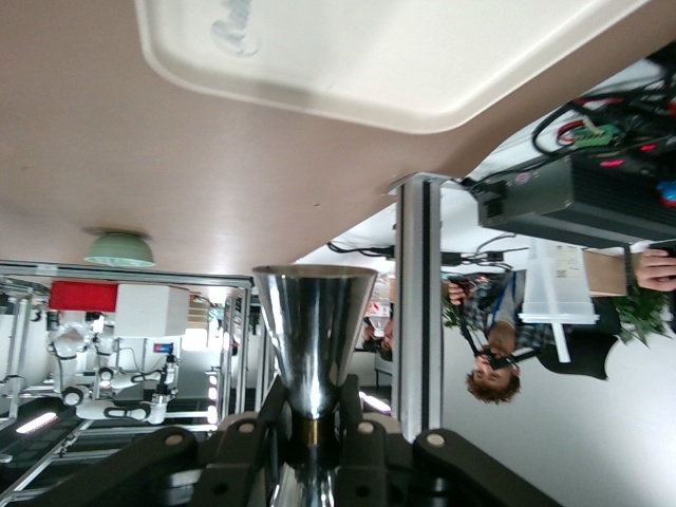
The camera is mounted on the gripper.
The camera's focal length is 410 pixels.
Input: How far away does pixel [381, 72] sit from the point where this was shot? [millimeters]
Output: about 266 millimetres
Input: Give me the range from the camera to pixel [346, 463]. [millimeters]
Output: about 95 millimetres
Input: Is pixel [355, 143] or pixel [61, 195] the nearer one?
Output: pixel [355, 143]
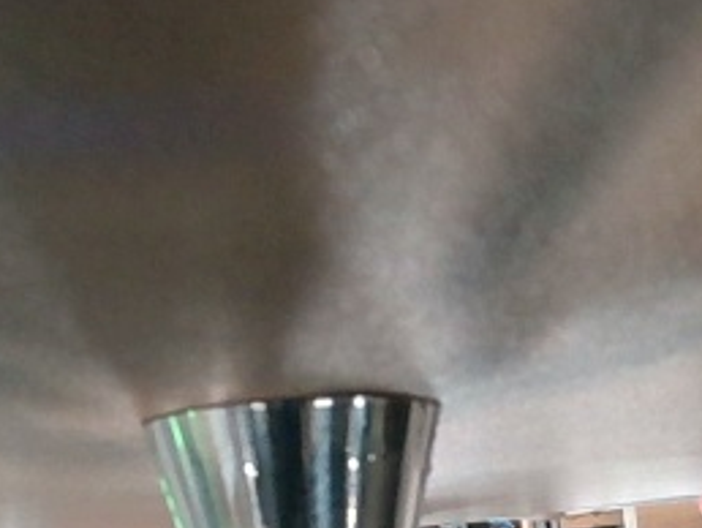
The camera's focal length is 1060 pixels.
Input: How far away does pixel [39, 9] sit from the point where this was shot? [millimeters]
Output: about 42 millimetres
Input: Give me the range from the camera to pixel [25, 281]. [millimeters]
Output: about 78 millimetres
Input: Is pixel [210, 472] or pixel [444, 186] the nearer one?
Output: pixel [444, 186]
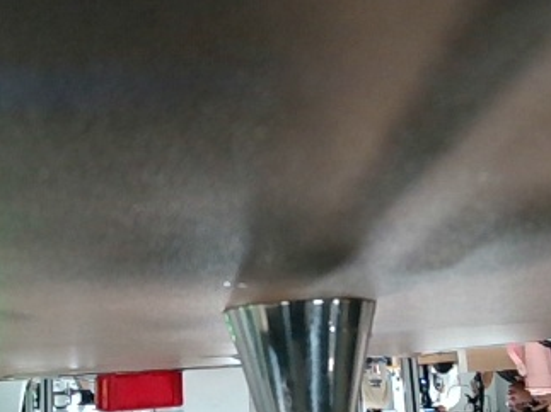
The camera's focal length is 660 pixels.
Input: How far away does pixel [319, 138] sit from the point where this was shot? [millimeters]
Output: about 61 millimetres
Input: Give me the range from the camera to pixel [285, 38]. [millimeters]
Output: about 42 millimetres
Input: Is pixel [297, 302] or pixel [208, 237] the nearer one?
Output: pixel [208, 237]
